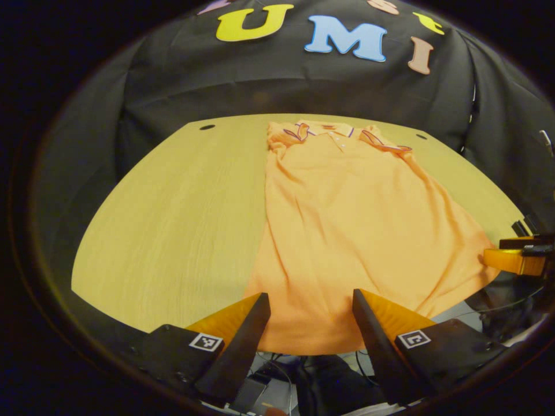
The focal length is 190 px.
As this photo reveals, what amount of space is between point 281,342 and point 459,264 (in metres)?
0.25

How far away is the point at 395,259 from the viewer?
0.18 meters

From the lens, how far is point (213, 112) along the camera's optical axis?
72.1 cm

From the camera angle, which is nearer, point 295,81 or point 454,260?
point 454,260

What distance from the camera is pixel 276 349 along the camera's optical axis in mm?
116

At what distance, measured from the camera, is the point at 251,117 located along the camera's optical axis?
25.34 inches

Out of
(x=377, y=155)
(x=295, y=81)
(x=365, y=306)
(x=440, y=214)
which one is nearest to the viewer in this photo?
(x=365, y=306)

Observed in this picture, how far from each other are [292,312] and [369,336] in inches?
3.24

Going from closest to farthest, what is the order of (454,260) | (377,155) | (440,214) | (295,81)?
(454,260) → (440,214) → (377,155) → (295,81)

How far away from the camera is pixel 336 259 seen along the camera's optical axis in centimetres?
18.5

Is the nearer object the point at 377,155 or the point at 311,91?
the point at 377,155

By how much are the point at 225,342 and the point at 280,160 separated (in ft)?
1.07

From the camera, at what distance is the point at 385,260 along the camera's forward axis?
0.579 ft

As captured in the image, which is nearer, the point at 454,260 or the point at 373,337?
the point at 373,337

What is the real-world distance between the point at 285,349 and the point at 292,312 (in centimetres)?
4.3

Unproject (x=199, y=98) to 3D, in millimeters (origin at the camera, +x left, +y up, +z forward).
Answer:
(390, 565, 657)

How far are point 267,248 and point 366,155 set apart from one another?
1.069ft

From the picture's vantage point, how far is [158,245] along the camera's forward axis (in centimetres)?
20.8

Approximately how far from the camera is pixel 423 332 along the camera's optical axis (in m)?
0.05

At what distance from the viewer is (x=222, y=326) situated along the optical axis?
8.8cm

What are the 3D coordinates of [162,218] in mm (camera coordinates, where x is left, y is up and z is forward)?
(178, -17, 244)

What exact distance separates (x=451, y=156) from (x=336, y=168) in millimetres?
581

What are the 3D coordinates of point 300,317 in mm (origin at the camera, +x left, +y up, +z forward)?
(-17, -113, 140)
